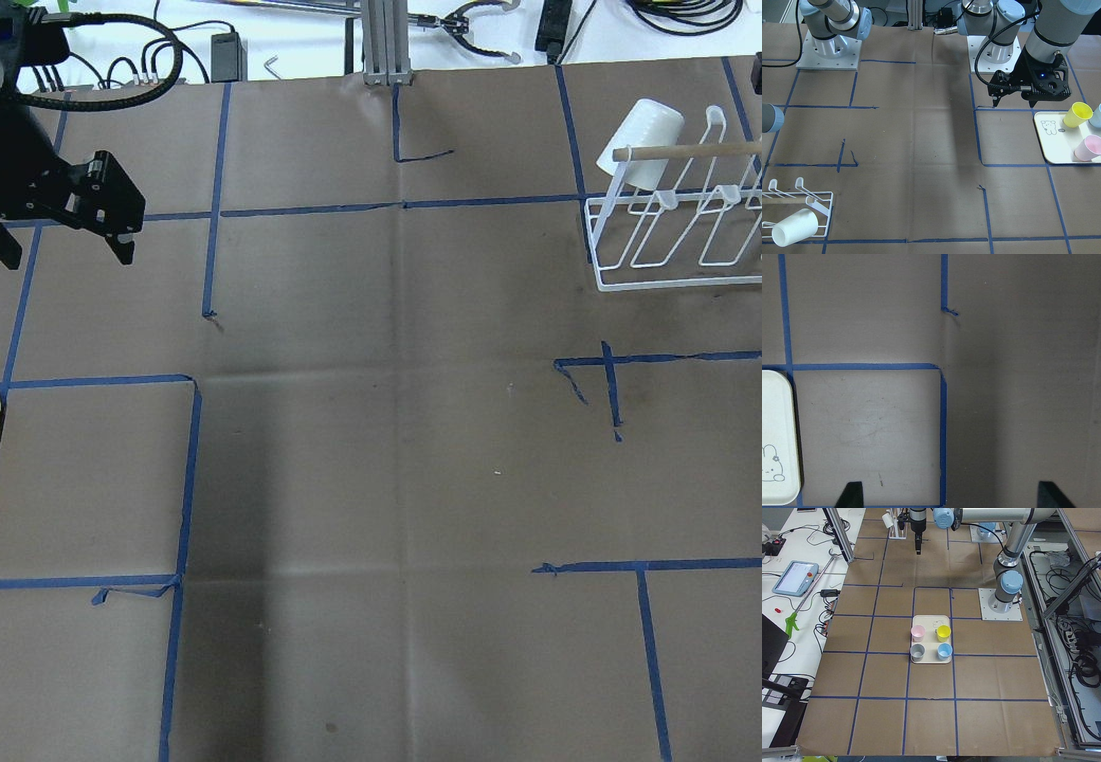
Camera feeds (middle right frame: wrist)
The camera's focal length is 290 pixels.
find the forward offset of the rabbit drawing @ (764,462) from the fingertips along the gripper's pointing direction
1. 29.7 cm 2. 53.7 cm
1
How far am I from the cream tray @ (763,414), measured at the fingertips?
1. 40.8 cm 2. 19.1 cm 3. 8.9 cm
1
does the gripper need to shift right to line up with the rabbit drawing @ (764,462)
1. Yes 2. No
2
